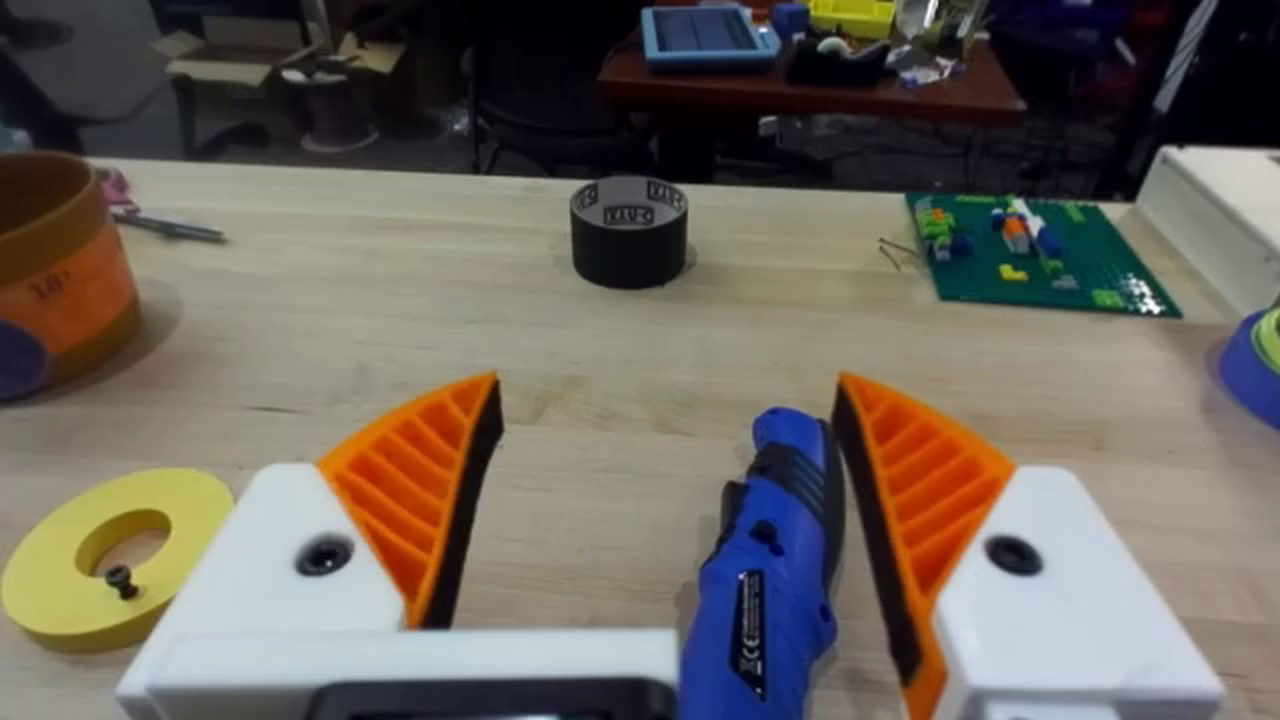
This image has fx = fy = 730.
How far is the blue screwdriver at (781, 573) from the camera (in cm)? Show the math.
Physical size ≈ 5.2 cm
Edges: (706, 558), (831, 583)
Size in the image = √((831 - 706)² + (583 - 558)²) = 127 px
Depth = focal length × physical size / size in the image = 730 × 5.2 / 127 = 29.9 cm
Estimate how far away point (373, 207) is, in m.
0.607
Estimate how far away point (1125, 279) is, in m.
0.533
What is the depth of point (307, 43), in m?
3.097
